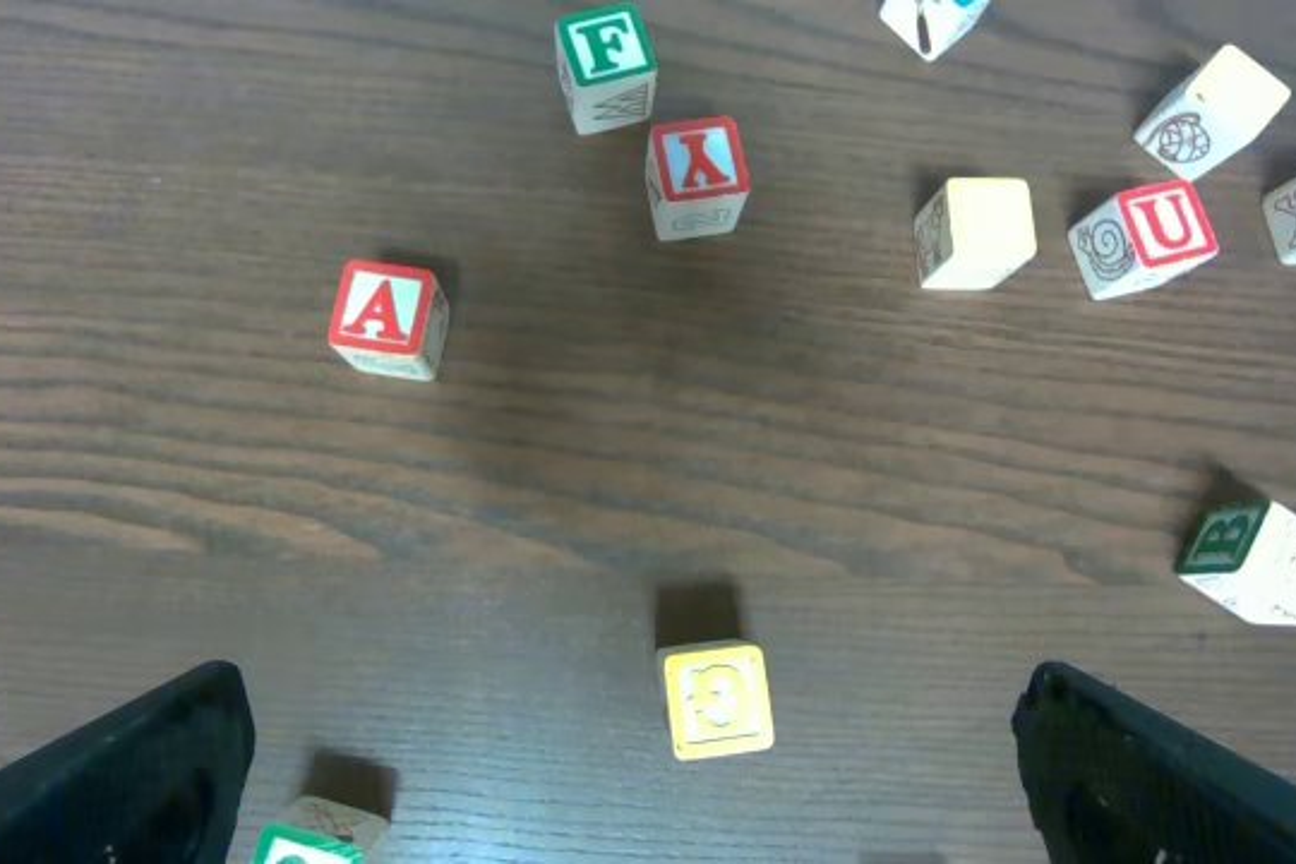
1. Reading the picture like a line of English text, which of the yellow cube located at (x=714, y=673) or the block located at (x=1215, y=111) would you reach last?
the block
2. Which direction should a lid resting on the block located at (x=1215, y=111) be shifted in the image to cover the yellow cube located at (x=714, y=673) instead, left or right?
left
